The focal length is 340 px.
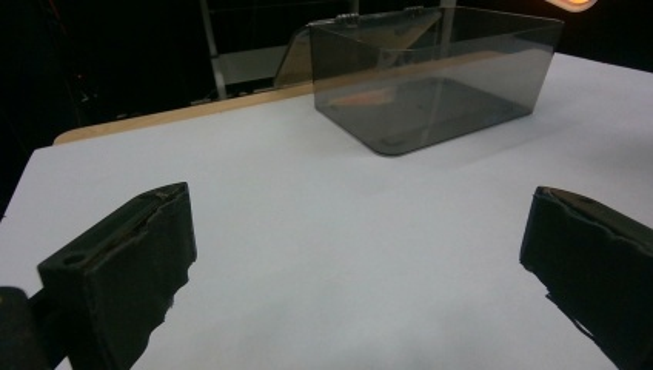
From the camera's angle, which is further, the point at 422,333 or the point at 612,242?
the point at 422,333

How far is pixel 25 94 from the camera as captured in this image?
1.061 metres

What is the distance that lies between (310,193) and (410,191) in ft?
0.272

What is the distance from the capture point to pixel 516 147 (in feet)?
1.090

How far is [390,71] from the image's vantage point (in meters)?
0.273

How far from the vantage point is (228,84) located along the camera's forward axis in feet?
5.664

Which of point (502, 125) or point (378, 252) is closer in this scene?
point (378, 252)

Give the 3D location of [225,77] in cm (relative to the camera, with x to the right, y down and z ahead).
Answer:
(-51.5, -54.9, 170.2)

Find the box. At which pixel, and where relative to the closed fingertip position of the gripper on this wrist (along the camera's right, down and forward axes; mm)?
(431, 85), offset (84, -96, 182)

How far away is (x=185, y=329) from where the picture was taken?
18.1 cm

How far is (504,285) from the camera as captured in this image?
198mm

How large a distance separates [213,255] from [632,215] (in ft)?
1.003

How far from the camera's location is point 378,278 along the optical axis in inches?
8.08

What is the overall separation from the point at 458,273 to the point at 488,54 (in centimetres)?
21.4

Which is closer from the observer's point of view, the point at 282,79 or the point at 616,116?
the point at 616,116

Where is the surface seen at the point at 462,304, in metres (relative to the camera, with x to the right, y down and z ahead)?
(0.077, 0.067, 0.189)

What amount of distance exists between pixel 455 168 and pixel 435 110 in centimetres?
5.8

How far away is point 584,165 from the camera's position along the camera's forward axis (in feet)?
0.994
